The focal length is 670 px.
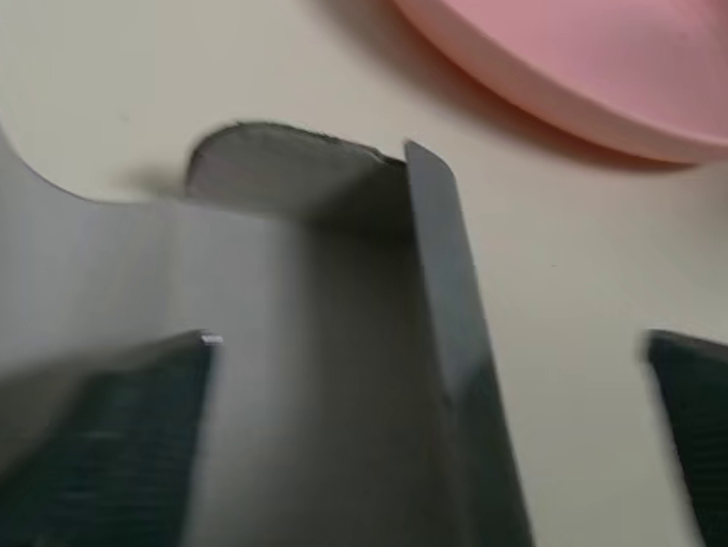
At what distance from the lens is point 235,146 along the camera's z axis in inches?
5.07

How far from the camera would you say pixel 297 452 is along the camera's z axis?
0.362 ft

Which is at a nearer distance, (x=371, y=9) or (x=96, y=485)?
(x=96, y=485)

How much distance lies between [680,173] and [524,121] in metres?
0.060

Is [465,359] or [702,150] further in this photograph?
[702,150]

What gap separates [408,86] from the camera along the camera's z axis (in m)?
0.188

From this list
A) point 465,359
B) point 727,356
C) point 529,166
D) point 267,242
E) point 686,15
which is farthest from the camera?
point 686,15

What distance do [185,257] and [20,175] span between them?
3.4cm

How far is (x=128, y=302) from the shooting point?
0.118 meters

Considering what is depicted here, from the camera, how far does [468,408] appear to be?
0.098 metres

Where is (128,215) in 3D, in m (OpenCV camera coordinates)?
(-0.045, -0.011, 0.129)

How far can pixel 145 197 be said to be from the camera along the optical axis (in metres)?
0.132

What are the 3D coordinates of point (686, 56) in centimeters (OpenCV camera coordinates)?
(12.7, -8.5, 25.9)

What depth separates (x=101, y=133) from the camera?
13.8cm

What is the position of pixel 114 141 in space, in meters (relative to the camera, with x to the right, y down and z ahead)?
(-0.052, -0.027, 0.138)

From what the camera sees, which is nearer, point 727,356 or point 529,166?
point 727,356

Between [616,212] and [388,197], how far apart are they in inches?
3.32

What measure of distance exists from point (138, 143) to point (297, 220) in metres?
0.037

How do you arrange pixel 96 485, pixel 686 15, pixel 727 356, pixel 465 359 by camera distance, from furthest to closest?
1. pixel 686 15
2. pixel 465 359
3. pixel 727 356
4. pixel 96 485

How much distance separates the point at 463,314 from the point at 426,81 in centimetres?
10.3

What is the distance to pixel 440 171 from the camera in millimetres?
134

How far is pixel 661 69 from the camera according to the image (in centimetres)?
24.5
